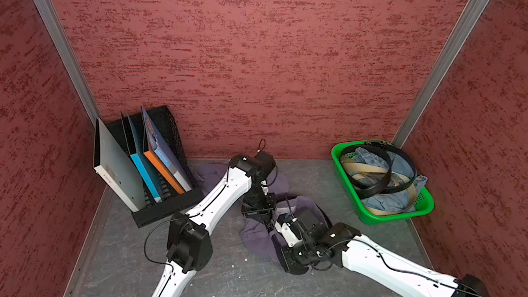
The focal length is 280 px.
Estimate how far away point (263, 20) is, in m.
0.82
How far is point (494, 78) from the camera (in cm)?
75.6
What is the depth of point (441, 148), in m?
0.95
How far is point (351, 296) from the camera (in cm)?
87.5
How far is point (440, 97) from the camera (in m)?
0.95
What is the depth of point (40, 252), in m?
0.81
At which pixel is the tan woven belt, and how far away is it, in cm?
(349, 163), 114.3 cm
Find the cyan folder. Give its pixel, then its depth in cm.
(136, 150), 82.2 cm
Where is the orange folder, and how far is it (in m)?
(158, 167), 0.894 m
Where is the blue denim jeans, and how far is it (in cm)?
(394, 172), 103.3 cm
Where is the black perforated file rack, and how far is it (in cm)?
(160, 172), 91.4 cm
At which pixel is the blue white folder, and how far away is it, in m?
(166, 149), 1.100 m
